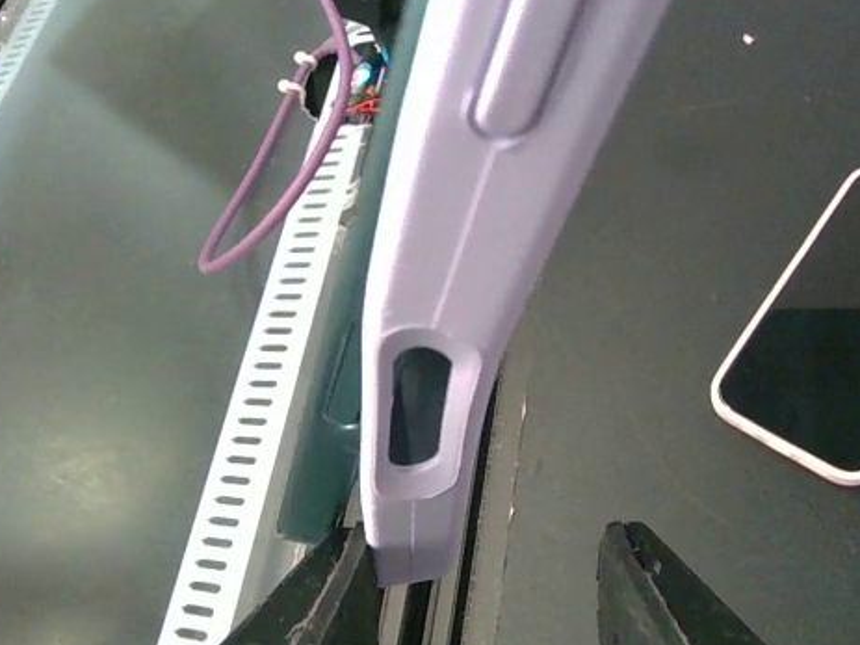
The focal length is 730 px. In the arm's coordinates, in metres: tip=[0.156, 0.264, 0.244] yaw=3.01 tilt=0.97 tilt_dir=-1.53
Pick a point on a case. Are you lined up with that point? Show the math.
Case: pixel (506, 140)
Spot straight below the gripper: (491, 562)
Error right in the picture: about 0.016 m
Error up in the picture: about 0.017 m
Picture right, in the arm's axes = (cos(yaw), sin(yaw)) = (cos(3.01), sin(3.01)) = (-0.991, 0.131)
Picture up, in the arm's axes = (-sin(yaw), cos(yaw)) = (-0.131, -0.991)
Move = error right * picture right + error up * picture up = 0.016 * (-0.991, 0.131) + 0.017 * (-0.131, -0.991) = (-0.018, -0.015) m
Target = tip + move = (0.156, 0.264) + (-0.018, -0.015) = (0.138, 0.249) m
Length of the move = sqrt((-0.018)^2 + (-0.015)^2) = 0.023 m
Lined up (within 0.02 m)? 0.023 >= 0.02, so no
